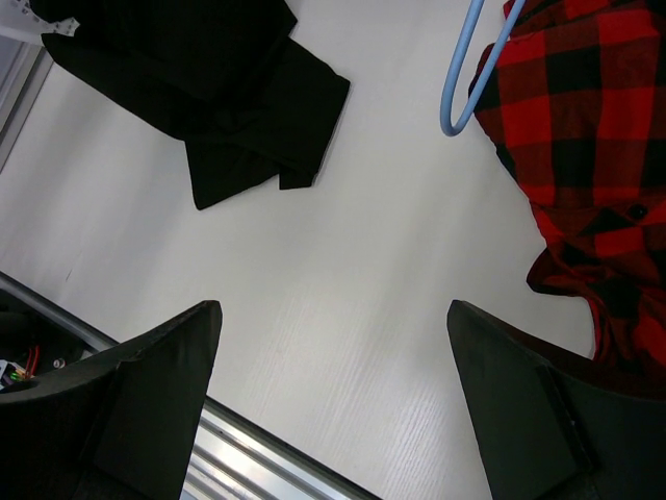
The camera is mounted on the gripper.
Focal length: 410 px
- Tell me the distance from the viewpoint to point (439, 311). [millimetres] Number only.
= 413
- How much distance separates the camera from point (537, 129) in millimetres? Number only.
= 357
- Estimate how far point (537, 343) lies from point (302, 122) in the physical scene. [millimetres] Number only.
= 438
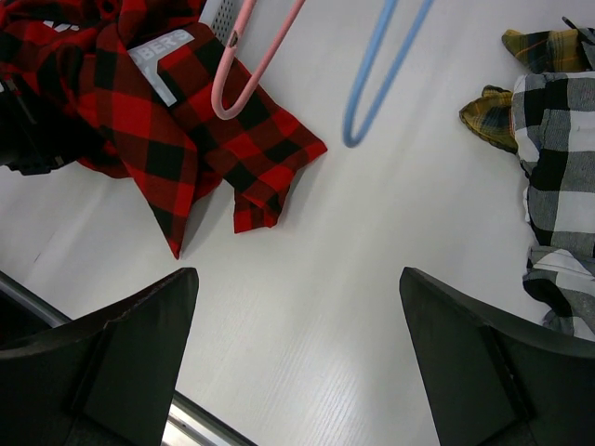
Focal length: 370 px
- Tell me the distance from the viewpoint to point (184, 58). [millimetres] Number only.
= 398
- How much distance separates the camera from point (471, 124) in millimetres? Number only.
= 421
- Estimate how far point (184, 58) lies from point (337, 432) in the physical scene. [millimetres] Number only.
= 437
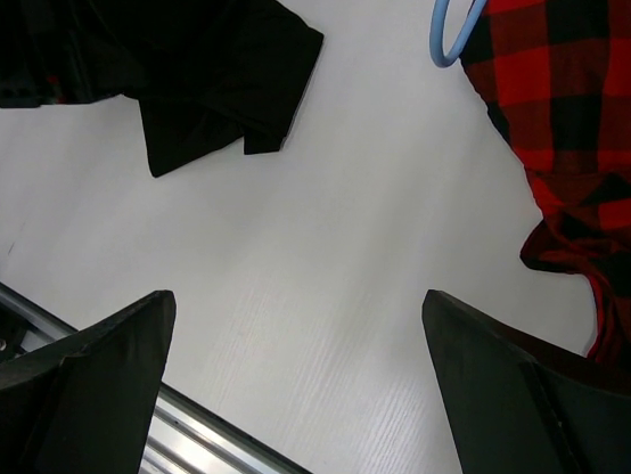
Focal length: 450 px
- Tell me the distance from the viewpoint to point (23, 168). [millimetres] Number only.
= 568
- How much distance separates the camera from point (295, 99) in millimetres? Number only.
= 474
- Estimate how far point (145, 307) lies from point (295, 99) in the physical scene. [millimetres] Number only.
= 388
